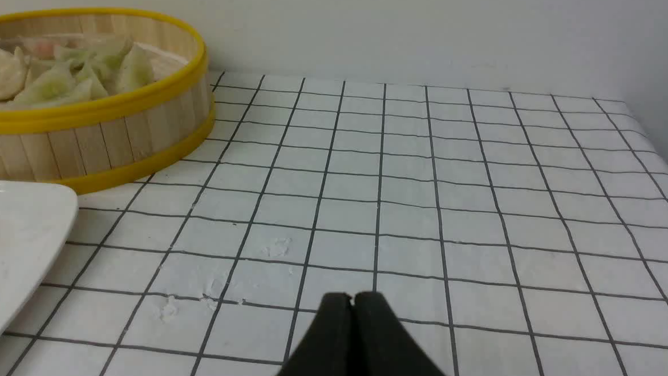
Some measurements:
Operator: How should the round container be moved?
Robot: Keep it level so nothing spills.
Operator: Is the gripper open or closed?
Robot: It looks closed, or nearly so.
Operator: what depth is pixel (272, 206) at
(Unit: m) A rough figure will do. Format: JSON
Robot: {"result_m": 0.40}
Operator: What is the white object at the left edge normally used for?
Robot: It looks like a plate, which is normally used for serving food.
